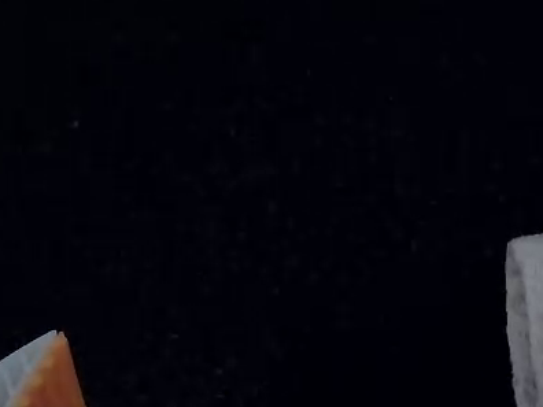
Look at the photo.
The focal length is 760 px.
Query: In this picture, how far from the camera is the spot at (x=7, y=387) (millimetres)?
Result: 100
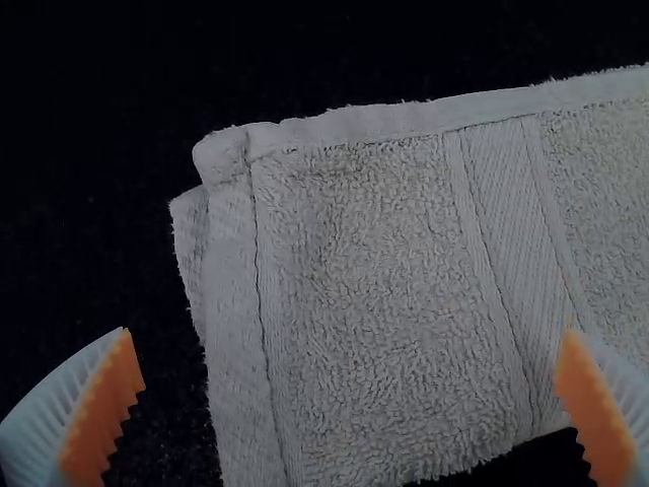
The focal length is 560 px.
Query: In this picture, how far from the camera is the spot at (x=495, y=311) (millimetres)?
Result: 143
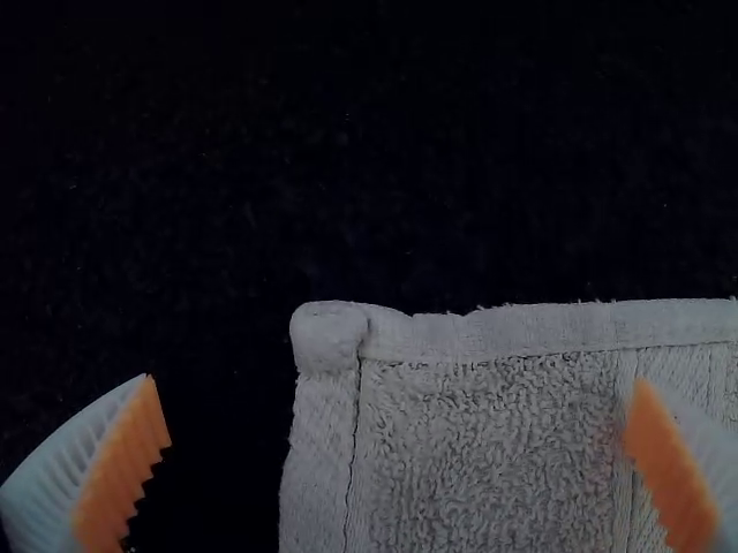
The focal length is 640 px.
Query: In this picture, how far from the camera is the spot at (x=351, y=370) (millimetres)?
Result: 114
